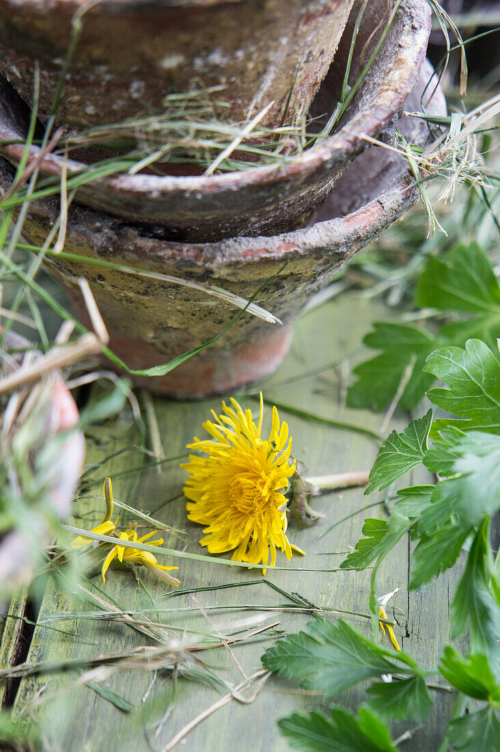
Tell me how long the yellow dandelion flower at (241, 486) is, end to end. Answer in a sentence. I'd say 4.2cm.
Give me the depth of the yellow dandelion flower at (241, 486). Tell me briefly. Roughly 24.9cm.
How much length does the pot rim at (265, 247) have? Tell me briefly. Estimated 9.4cm.
